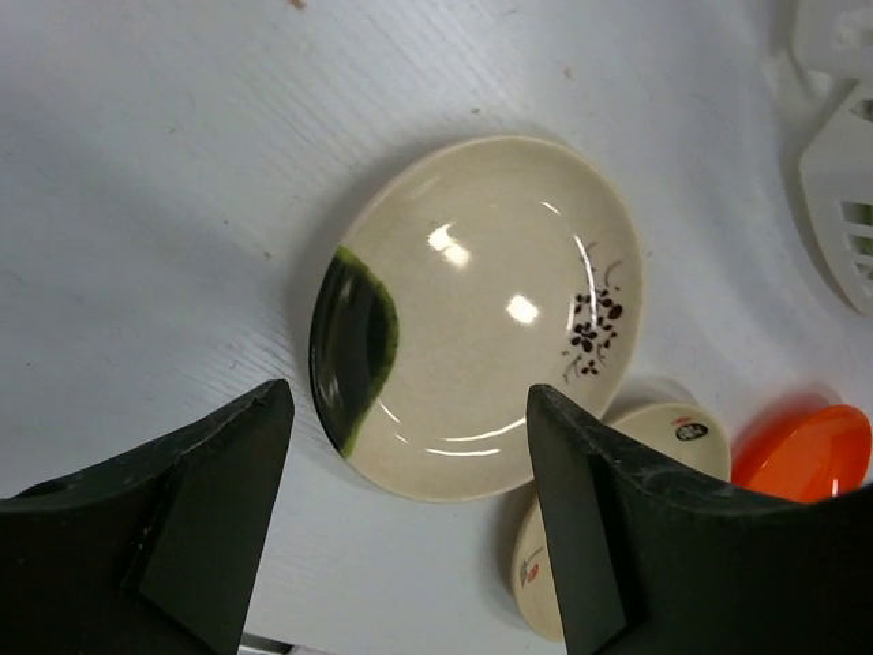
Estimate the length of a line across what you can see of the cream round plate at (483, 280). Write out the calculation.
True span: about 14.9 cm
Edges: (335, 446), (613, 190)
Span in pixels = sqrt((613 - 335)^2 + (446 - 190)^2) = 378 px
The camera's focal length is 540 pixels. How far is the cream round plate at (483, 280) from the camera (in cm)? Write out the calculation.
Distance from the camera = focal length * true span / span in pixels = 540 * 14.9 / 378 = 21.3 cm
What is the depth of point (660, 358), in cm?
28.2
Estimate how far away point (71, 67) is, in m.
0.144
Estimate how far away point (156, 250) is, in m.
0.167
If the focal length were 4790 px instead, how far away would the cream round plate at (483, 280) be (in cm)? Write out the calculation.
Distance from the camera = focal length * true span / span in pixels = 4790 * 14.9 / 378 = 188.8 cm
